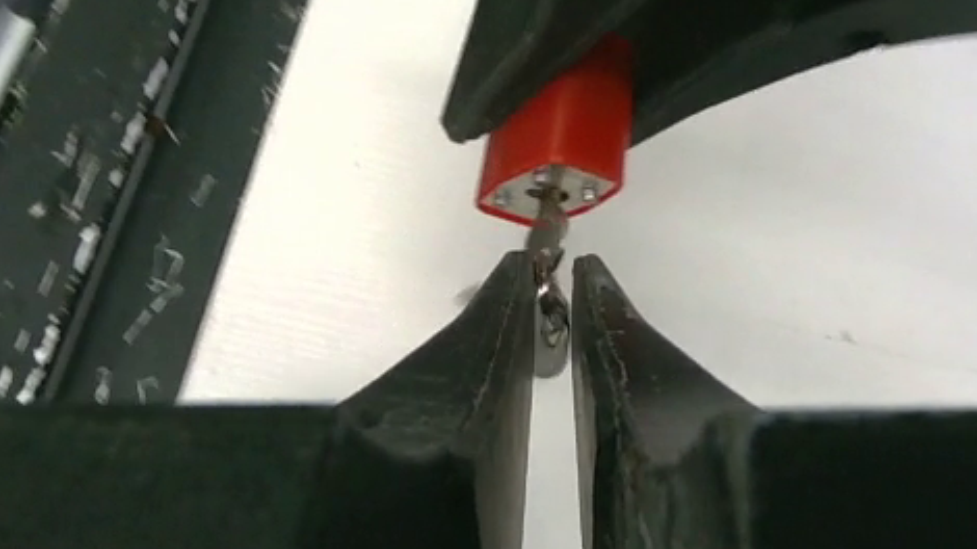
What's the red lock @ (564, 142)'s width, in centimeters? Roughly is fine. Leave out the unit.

2

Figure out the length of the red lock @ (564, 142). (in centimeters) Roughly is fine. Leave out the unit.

4

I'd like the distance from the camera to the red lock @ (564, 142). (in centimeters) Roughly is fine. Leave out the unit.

14

